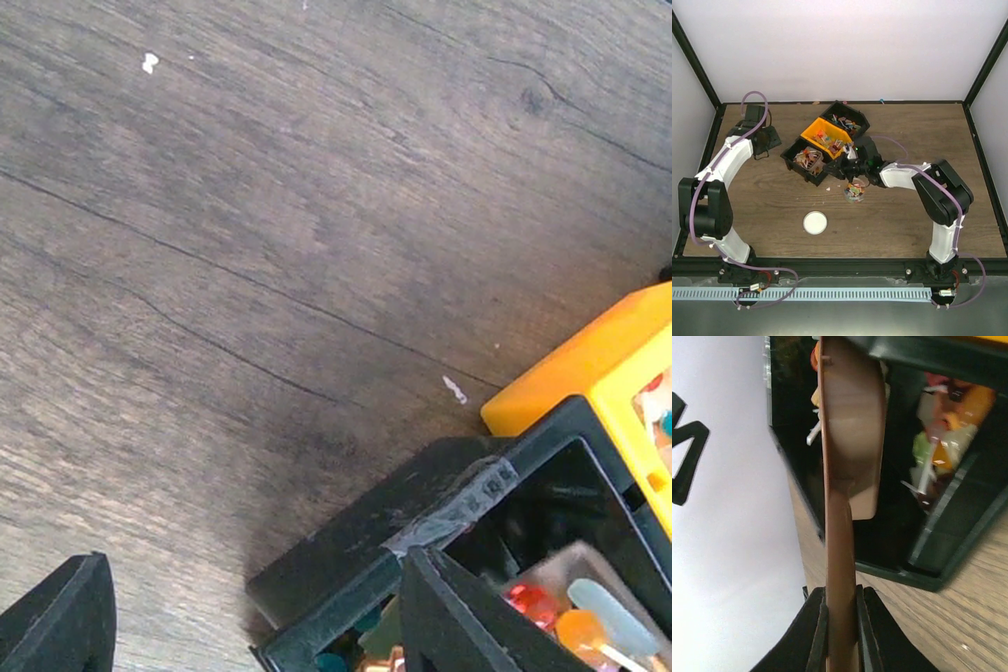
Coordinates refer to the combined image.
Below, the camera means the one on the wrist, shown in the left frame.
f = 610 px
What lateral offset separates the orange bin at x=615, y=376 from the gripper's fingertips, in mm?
My estimate is 109 mm to the right.
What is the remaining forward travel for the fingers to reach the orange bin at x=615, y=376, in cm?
I'd say 9.4 cm.
